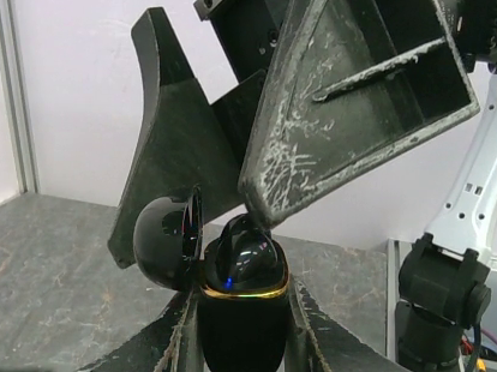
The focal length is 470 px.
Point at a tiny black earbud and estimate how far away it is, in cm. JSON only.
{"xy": [169, 225], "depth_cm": 10.8}
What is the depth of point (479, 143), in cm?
46.9
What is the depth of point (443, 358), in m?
0.522
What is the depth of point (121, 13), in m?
0.787
